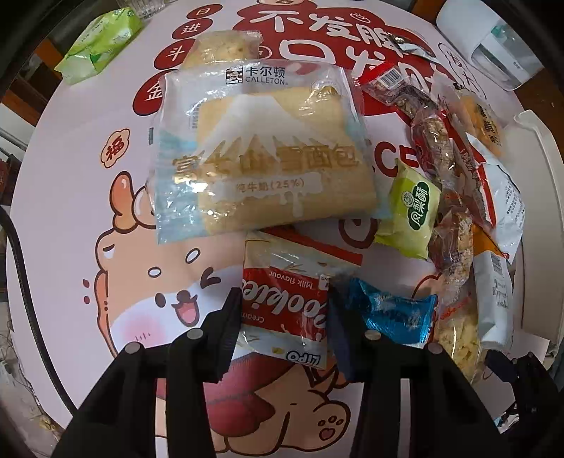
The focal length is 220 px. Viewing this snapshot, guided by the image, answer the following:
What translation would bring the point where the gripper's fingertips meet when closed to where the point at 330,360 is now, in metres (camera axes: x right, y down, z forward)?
(0.035, 0.049, 0.000)

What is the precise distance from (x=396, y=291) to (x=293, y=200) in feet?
0.33

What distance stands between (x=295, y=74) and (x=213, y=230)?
0.396 ft

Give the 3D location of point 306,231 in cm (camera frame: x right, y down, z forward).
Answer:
(1.7, -0.5, 13.9)

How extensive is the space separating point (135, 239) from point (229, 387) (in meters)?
0.13

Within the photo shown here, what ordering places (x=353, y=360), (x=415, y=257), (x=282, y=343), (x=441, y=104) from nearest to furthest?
(x=353, y=360) → (x=282, y=343) → (x=415, y=257) → (x=441, y=104)

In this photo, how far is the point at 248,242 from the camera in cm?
12.2

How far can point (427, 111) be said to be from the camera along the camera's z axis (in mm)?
123

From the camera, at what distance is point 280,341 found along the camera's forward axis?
108 millimetres

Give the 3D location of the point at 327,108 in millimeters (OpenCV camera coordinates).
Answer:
(31, -85, 121)

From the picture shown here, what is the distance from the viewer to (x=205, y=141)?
11.3cm

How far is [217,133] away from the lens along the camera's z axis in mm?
113

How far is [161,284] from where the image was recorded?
0.430 feet

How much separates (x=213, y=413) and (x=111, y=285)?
0.417 ft

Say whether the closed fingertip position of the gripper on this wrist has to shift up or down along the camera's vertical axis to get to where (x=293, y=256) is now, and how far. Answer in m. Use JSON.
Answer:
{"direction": "up", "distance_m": 0.025}

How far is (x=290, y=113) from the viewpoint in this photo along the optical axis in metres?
0.12

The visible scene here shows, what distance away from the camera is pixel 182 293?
131 millimetres

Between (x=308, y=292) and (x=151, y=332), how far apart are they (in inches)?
4.58

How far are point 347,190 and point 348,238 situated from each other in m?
0.04

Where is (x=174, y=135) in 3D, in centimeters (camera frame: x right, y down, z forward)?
(-6.7, -6.5, 11.4)

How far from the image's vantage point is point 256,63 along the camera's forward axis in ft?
0.35

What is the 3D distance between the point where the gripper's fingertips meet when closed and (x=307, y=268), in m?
0.03

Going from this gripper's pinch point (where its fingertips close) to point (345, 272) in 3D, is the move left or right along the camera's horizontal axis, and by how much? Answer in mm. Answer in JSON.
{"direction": "right", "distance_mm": 37}

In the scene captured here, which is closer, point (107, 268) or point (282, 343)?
point (282, 343)

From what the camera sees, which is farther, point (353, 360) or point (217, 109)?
point (217, 109)

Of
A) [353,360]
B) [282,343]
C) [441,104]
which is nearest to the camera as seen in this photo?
[353,360]

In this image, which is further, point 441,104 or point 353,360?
point 441,104
